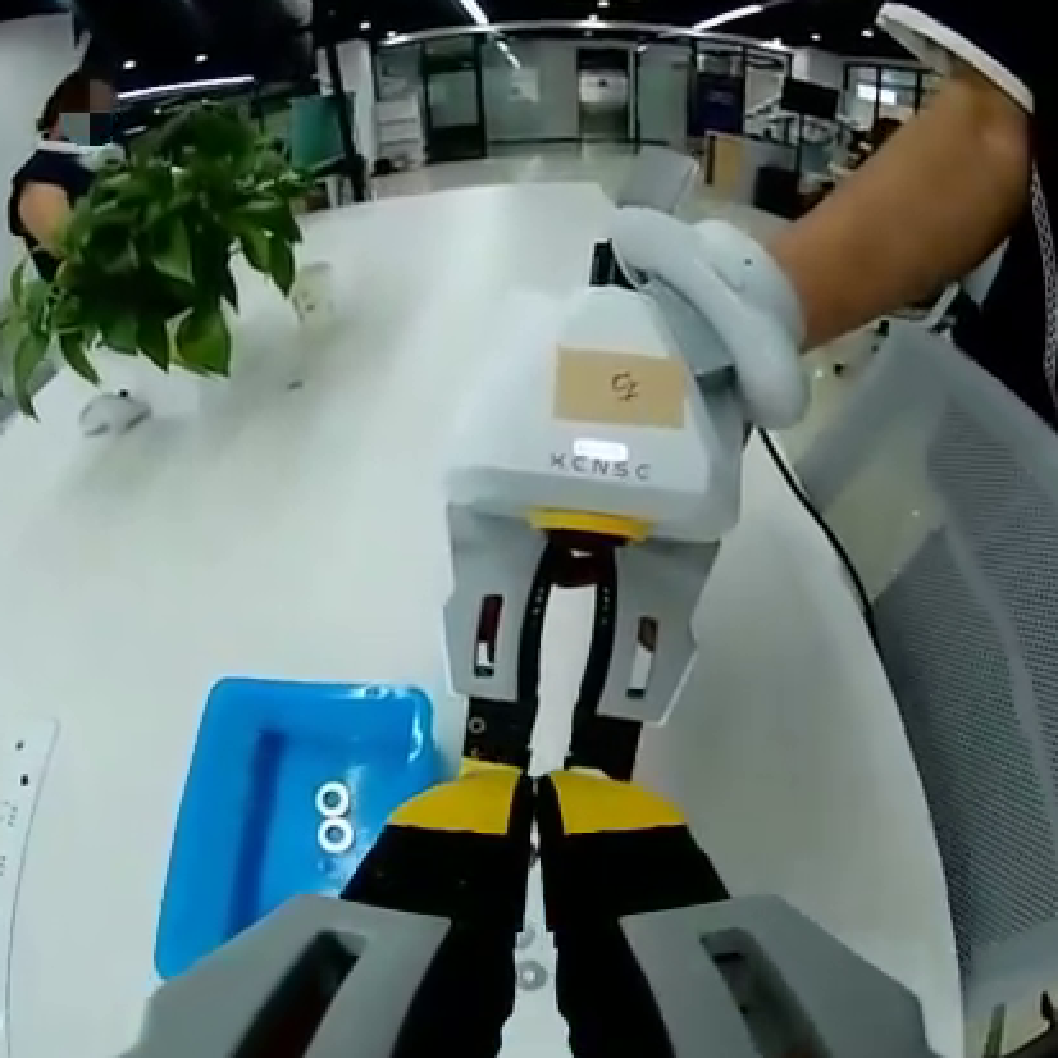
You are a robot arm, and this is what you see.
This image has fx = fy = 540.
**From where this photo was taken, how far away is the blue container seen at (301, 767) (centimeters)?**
It's 25.8 centimeters away.

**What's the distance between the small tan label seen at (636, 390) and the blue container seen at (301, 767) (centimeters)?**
approx 26.7 centimeters

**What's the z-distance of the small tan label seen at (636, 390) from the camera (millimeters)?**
102 millimeters.

